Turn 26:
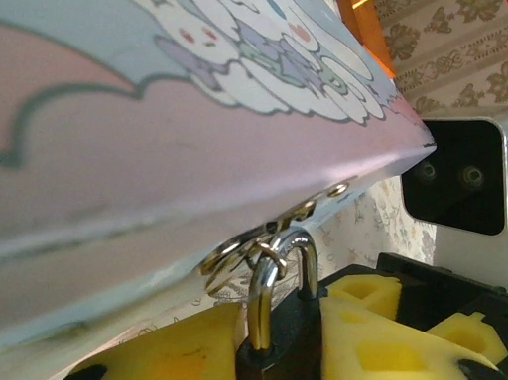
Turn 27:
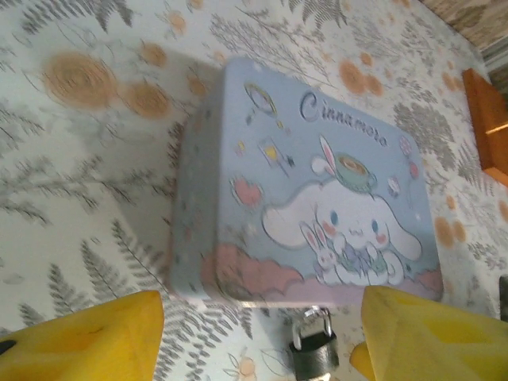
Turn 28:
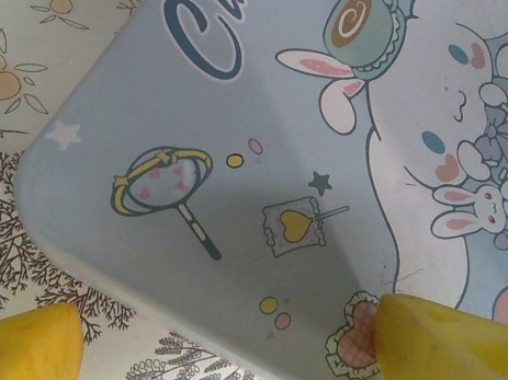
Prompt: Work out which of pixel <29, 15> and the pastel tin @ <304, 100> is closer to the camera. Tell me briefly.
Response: The pastel tin @ <304, 100>.

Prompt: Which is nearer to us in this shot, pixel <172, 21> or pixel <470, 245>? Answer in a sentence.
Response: It looks like pixel <172, 21> is nearer.

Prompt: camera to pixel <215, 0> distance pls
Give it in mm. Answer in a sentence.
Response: I'd estimate 98 millimetres.

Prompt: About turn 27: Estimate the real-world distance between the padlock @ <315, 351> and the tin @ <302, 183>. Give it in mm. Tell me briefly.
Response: About 113 millimetres apart.

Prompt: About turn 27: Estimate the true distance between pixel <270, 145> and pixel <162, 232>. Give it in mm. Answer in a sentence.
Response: They're about 89 millimetres apart.

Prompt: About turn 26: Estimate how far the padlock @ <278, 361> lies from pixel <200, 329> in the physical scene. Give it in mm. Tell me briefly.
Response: Somewhere around 19 millimetres.

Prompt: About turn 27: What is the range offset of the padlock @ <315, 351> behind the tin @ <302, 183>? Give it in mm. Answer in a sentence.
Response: It's 32 millimetres farther away.

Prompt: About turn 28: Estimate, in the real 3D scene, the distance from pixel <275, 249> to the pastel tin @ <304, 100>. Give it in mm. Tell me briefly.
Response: About 36 millimetres.

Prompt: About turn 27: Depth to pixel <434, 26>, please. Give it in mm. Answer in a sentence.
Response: It's about 582 millimetres away.

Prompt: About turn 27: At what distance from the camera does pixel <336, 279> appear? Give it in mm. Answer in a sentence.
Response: I'd estimate 160 millimetres.

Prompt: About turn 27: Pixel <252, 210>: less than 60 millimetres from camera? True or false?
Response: false

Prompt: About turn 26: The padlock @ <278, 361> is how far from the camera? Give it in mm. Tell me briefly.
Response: 66 millimetres from the camera.

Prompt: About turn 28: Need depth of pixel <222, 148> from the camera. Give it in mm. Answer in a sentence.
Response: It's 91 millimetres away.

